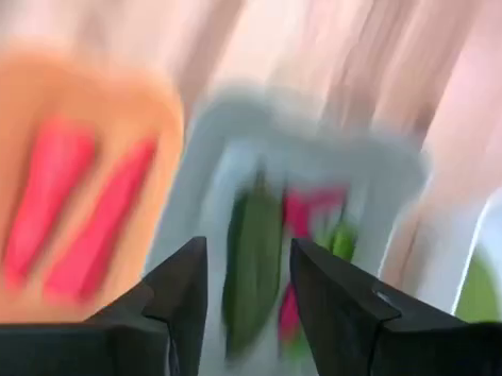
Question: Could you work out the full three-part move from my fingertips to the red chili at (80,270)?
Answer: Left by 11.2 cm, down by 8.4 cm and forward by 12.4 cm

